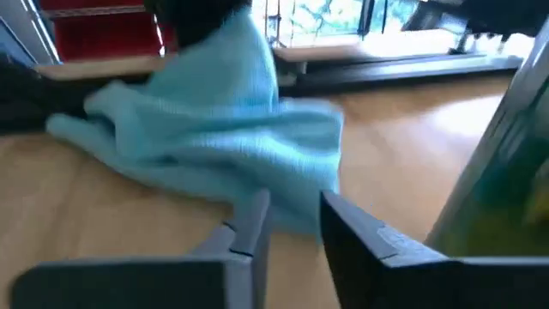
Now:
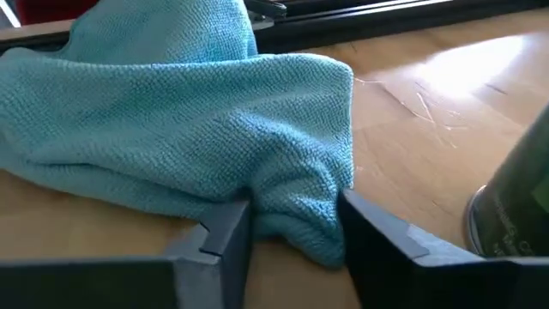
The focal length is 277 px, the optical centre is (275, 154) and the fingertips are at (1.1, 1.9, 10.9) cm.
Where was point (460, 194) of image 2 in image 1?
[421, 217]
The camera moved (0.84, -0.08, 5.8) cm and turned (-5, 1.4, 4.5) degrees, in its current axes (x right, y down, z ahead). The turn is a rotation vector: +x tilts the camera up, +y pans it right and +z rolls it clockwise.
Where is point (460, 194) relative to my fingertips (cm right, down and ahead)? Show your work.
Match in image 1: (421, 217)
Lens distortion: small
Without the rotation = (421, 217) rotated by (5, -1.4, -4.5) degrees = (414, 180)
Disparity in x = 414 − 460 = -46 px
Pixels from centre = 414 − 275 = 139 px
Depth = (focal length × move right − pixels from centre × move ahead) / disparity = (277 × 0.84 − 139 × 5.8) / (-46) = (232.68 − 806.2) / (-46) = -573.52 / (-46) = 12.5 cm
Right of the camera ≈ 8.5 cm
Down from the camera ≈ 1.8 cm
Offset = (right, down, depth) − fingertips = (8.5, 1.8, 12.5) − (1.1, 1.9, 10.9) = (7.4, -0.1, 1.6) cm
Would the fingertips close on that exact spot? no
